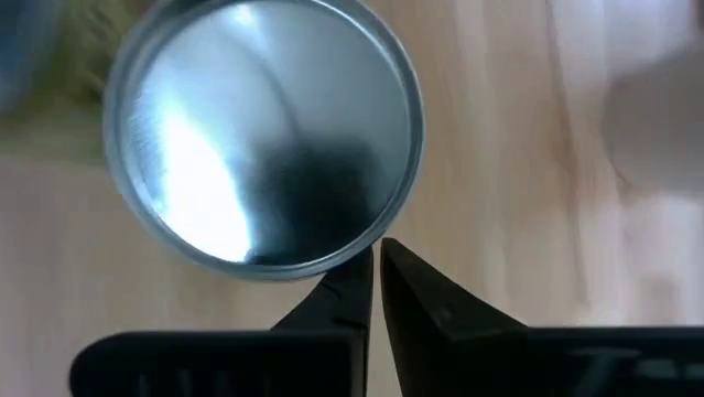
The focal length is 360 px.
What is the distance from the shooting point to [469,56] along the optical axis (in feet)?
0.761

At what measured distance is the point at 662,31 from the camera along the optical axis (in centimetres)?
25.3

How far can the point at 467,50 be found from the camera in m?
0.232

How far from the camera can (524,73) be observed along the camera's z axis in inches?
9.38

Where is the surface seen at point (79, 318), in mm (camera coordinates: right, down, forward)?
(-155, 68, 202)

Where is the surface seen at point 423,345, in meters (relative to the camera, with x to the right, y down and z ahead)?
(0.013, 0.027, 0.065)

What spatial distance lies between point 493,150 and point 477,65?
0.056 metres

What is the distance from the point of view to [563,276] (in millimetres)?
244

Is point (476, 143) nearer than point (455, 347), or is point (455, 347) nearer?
point (455, 347)

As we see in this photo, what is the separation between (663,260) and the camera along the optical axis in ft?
0.839

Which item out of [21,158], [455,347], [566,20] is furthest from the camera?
[566,20]

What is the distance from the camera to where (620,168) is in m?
0.243

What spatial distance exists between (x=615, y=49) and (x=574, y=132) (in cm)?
6.7

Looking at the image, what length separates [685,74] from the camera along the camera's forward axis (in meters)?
0.195

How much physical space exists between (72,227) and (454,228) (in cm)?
22.7

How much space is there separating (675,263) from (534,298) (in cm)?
11.3

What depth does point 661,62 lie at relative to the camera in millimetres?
216

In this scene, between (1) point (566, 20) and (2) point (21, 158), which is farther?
(1) point (566, 20)

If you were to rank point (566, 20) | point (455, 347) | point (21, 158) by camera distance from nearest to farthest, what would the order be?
point (455, 347) → point (21, 158) → point (566, 20)

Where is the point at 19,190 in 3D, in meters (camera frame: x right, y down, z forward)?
(-0.185, -0.005, 0.196)

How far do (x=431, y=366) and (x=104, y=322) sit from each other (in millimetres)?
215

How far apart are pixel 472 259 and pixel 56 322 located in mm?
249
